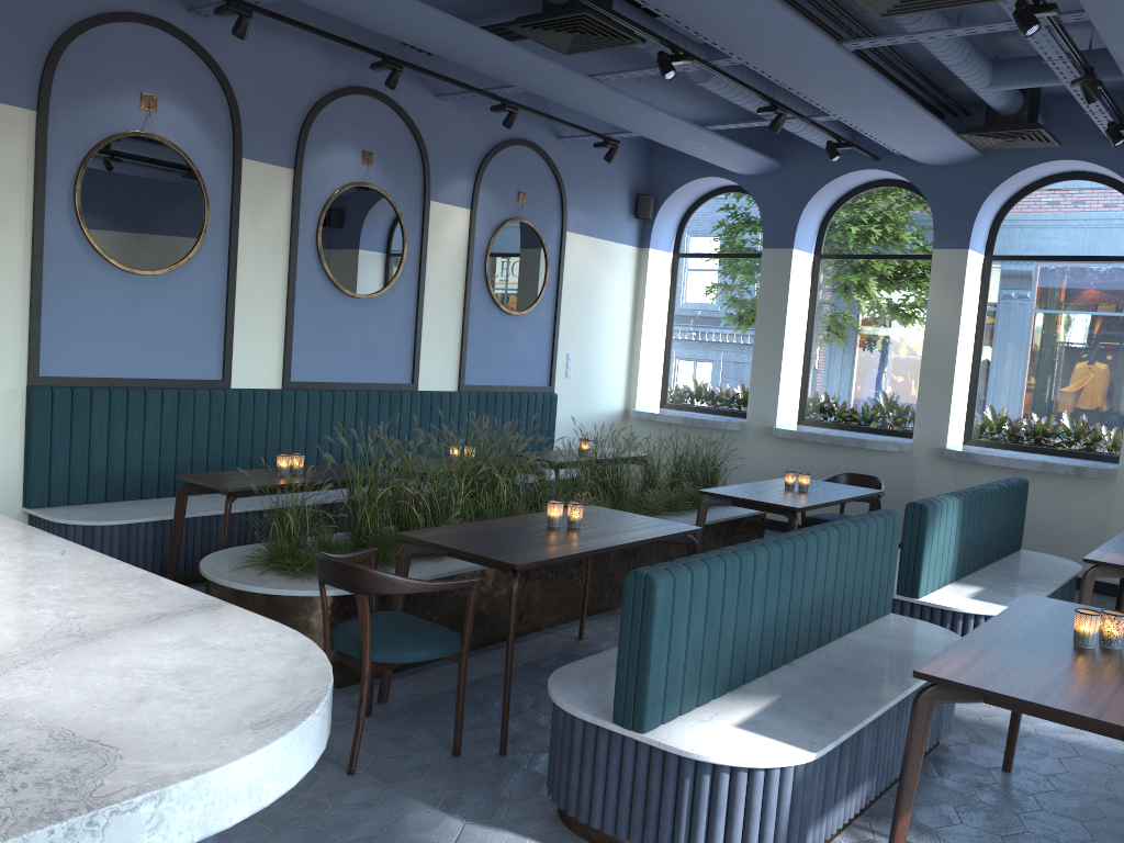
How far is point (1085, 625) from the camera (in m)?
3.220
